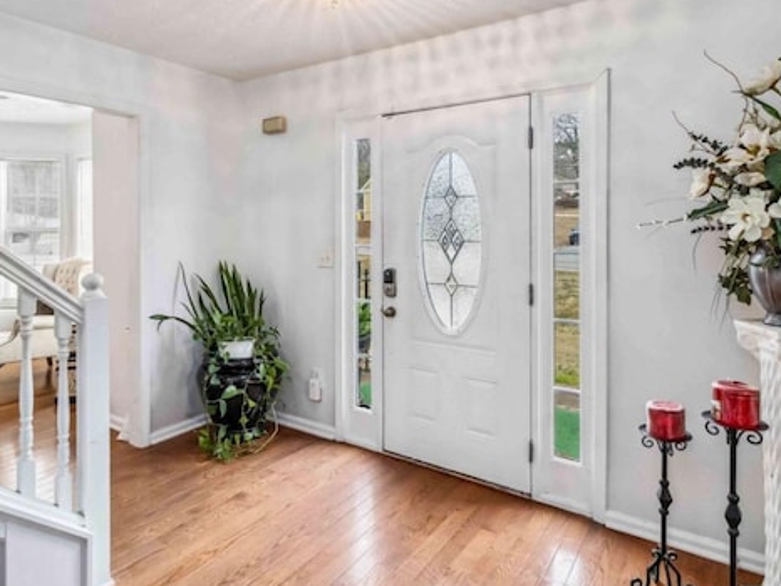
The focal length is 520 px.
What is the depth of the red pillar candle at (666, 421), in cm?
177.7
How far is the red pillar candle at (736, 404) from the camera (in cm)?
161.3
